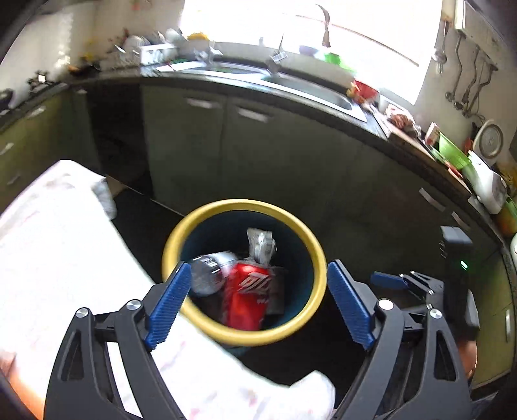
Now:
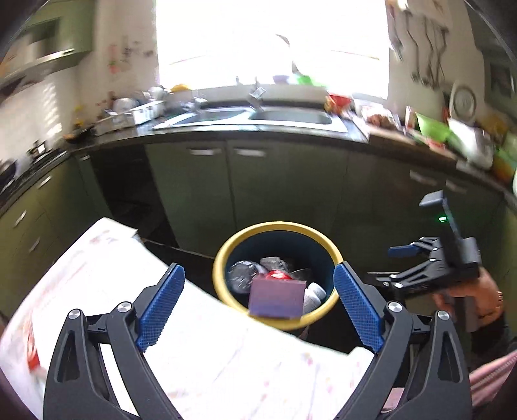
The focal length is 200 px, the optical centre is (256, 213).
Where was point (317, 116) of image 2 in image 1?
[336, 98]
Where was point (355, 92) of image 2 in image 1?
[384, 87]
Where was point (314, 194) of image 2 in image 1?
[311, 178]
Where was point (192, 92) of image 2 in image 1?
[209, 42]
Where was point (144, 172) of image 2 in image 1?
[136, 114]
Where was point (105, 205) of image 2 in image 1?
[92, 145]
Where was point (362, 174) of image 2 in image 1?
[369, 173]
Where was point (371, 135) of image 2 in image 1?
[392, 133]
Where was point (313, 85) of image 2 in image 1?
[340, 67]
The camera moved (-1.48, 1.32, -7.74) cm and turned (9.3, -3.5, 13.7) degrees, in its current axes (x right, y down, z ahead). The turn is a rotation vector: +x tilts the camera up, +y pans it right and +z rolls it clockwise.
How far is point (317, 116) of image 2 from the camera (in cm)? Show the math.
Match in image 1: (336, 98)
Lens distortion: too large to triangulate
Depth: about 84.2 cm
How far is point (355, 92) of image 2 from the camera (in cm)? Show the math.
Match in image 1: (384, 87)
Lens distortion: too large to triangulate
Depth: about 83.6 cm
